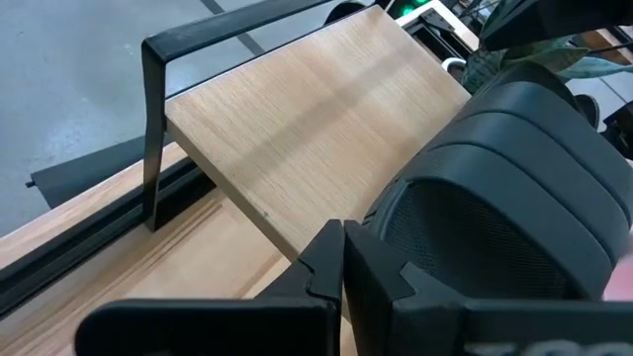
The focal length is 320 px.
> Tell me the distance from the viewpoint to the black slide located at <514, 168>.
12.8 centimetres.
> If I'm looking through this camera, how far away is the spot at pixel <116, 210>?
22.8 centimetres.
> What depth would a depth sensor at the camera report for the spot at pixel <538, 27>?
22.0 centimetres.
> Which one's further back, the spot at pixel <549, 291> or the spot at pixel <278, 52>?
The spot at pixel <278, 52>.
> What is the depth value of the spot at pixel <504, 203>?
12.2 centimetres.
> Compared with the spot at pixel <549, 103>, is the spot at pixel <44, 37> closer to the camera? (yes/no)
No.
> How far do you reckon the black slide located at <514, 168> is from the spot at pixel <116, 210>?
24.7 centimetres.
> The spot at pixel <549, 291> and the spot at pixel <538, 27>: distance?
18.9 centimetres.
